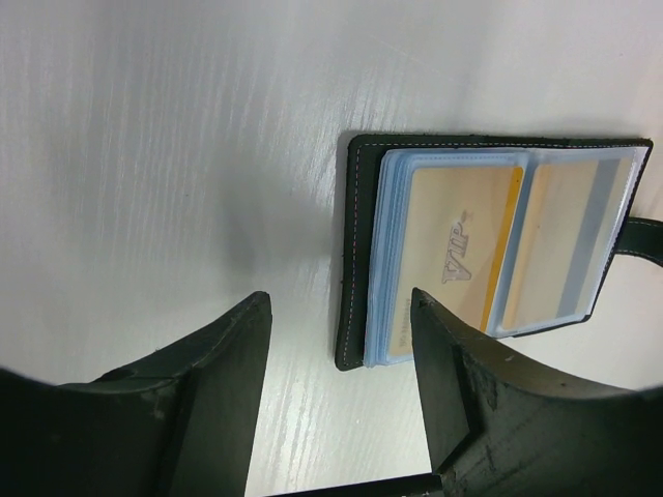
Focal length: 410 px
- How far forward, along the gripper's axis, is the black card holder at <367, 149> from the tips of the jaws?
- Close to 3.8 cm.
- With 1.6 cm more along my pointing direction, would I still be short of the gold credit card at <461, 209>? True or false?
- True.
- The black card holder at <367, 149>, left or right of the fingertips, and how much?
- Maybe 0.9 cm right.
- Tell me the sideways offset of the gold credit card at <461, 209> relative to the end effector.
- Maybe 4.9 cm right.
